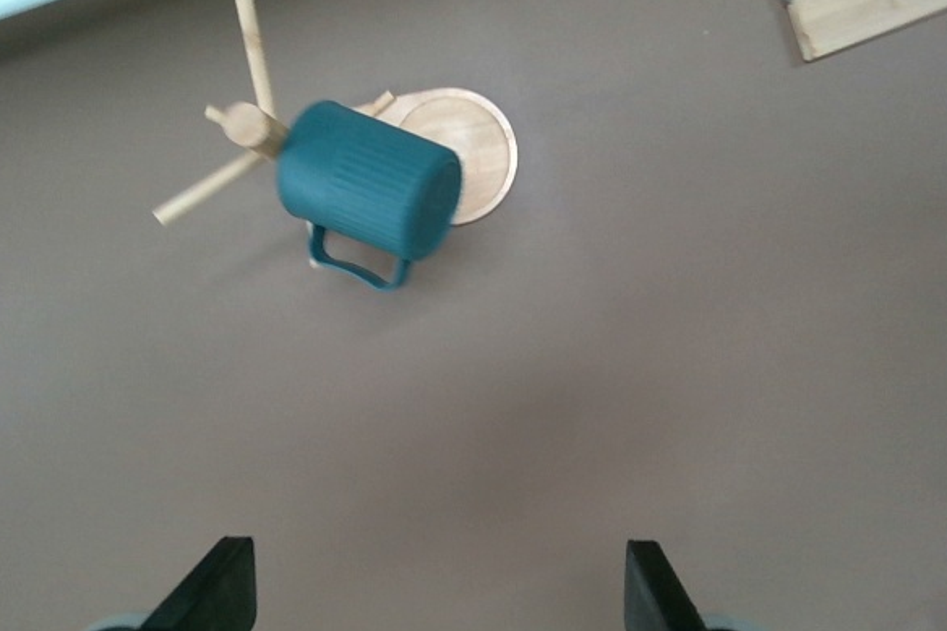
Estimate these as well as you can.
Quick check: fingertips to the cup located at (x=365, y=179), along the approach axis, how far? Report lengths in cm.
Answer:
22.6 centimeters
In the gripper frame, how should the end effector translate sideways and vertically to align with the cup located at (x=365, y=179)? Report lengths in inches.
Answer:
2.4 inches left; 4.9 inches up
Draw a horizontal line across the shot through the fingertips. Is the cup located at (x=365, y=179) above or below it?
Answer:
above
